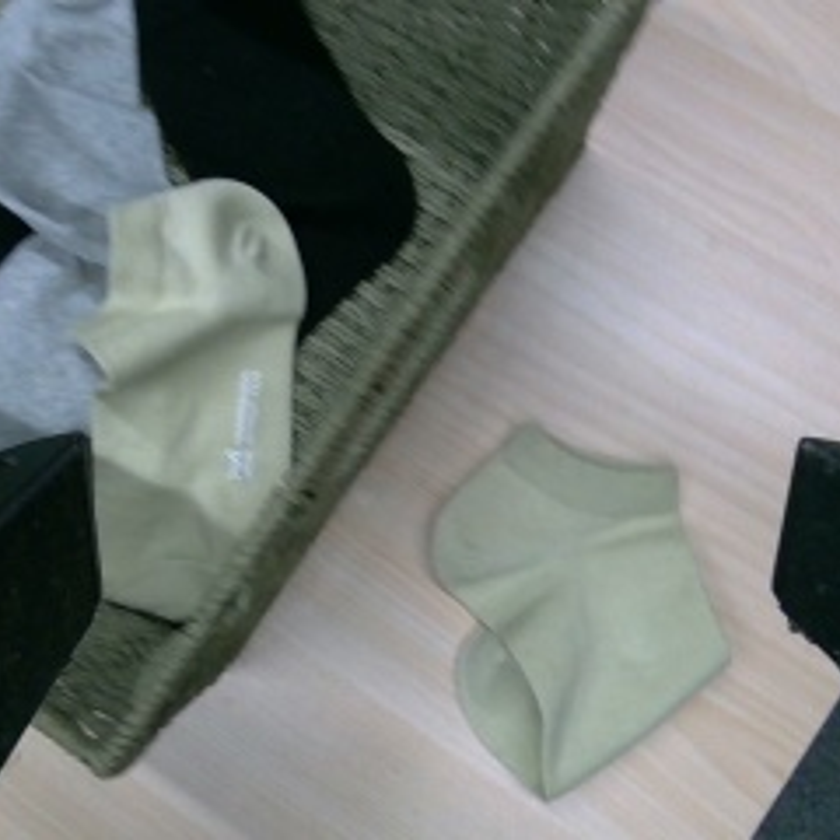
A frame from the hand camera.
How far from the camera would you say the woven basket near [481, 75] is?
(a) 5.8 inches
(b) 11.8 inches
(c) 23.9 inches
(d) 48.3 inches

(b) 11.8 inches

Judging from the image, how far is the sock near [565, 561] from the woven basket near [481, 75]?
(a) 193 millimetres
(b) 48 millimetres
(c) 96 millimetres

(a) 193 millimetres

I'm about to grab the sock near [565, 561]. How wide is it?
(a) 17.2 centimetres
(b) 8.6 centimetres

(b) 8.6 centimetres

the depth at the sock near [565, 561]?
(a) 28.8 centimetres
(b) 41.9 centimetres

(a) 28.8 centimetres

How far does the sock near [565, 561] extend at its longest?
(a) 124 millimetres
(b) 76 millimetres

(a) 124 millimetres

